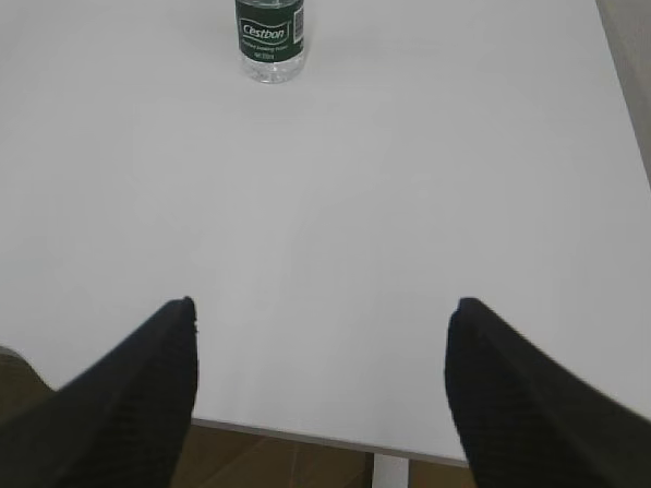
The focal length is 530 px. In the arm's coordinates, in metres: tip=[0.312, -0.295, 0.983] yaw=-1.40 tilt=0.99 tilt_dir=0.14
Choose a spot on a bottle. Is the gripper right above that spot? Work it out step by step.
Bottle: pixel (269, 23)
Where the gripper would land: (297, 457)
Error right in the picture ~ -0.025 m
Error up in the picture ~ 0.322 m
Picture right, in the arm's axes = (cos(yaw), sin(yaw)) = (cos(-1.40), sin(-1.40)) = (0.170, -0.985)
Picture up, in the arm's axes = (-sin(yaw), cos(yaw)) = (0.985, 0.170)
Move = error right * picture right + error up * picture up = -0.025 * (0.170, -0.985) + 0.322 * (0.985, 0.170) = (0.313, 0.079) m
Goal = tip + move = (0.312, -0.295) + (0.313, 0.079) = (0.625, -0.216) m
Length of the move = sqrt(0.313**2 + 0.079**2) = 0.323 m
Lined up (within 0.02 m)? 0.323 >= 0.02, so no
